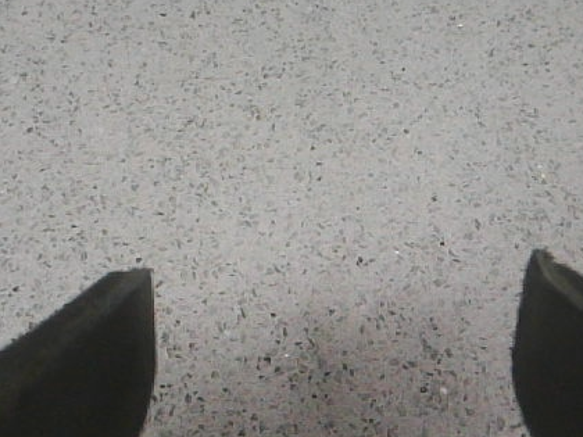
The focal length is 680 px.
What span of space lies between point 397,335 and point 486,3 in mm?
165

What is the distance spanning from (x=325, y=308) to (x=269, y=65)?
114 millimetres

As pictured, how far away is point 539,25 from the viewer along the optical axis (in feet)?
1.006

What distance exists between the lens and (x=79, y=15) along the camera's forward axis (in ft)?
1.057

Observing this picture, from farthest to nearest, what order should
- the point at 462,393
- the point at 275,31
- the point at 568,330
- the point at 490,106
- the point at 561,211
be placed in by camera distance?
the point at 275,31
the point at 490,106
the point at 561,211
the point at 462,393
the point at 568,330

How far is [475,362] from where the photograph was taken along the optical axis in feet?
0.822

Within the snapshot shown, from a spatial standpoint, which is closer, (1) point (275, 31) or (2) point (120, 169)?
(2) point (120, 169)

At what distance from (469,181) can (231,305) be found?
0.109m

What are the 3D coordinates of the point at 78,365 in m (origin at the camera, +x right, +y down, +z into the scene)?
(-0.027, 0.018, 0.091)

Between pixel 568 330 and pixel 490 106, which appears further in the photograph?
pixel 490 106

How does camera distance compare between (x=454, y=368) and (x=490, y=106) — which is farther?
(x=490, y=106)

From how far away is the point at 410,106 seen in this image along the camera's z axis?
0.963 ft

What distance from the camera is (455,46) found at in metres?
0.305

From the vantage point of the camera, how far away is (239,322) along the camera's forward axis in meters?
0.262

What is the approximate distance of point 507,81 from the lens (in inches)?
11.65

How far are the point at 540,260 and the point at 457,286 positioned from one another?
0.520 ft

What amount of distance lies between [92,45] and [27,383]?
262 millimetres

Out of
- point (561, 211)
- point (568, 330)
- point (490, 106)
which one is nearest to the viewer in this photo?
point (568, 330)

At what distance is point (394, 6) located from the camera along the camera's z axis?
0.315 m

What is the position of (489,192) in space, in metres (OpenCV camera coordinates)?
(0.081, -0.011, 0.276)

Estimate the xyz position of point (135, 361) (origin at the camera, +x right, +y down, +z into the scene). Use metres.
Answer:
(-0.024, 0.022, 0.109)

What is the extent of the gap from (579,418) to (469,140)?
20.6 cm

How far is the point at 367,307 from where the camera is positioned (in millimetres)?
261
